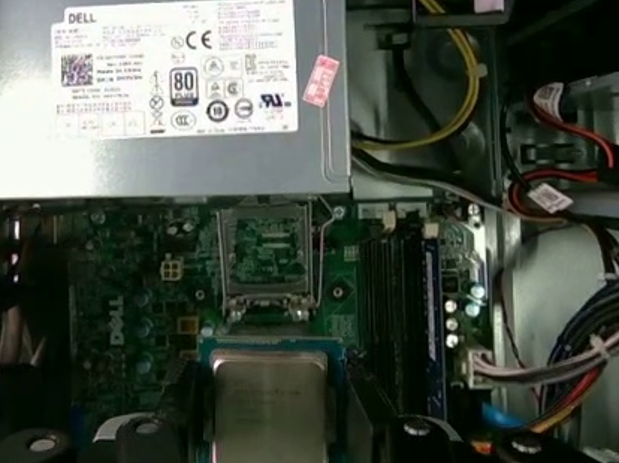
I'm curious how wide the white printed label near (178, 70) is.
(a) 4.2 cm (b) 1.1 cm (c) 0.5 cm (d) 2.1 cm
a
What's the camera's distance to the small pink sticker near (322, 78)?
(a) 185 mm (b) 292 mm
a
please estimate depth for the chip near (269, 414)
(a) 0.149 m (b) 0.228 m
a
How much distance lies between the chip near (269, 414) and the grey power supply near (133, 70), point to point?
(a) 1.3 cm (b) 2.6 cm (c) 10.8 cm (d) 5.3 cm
c
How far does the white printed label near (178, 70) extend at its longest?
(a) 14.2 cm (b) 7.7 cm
b
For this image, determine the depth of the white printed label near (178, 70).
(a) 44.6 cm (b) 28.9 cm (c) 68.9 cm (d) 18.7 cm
d
